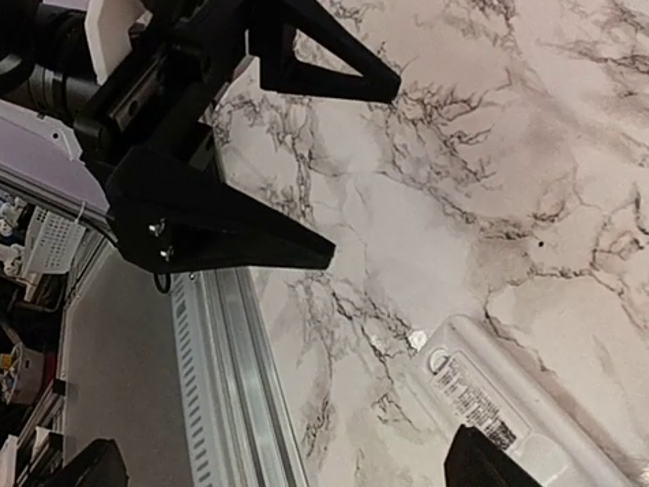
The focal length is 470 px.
1. Distance of the remote near [503, 401] from the lens?
about 0.188 meters
2. From where this photo was taken, how far away is the point at [349, 124]?
about 0.387 meters
3. Guess how far the point at [341, 441] is from the lens.
about 0.271 meters
4. The point at [397, 175]: how much farther than the point at [394, 419]?
about 0.073 meters
5. So is the point at [282, 255] further from the camera than 0.4 meters, would you say?
no
6. what depth is the point at [567, 107] at
about 0.238 meters
7. What depth would a depth sensor at the camera report for the point at [308, 459]?
about 0.282 meters
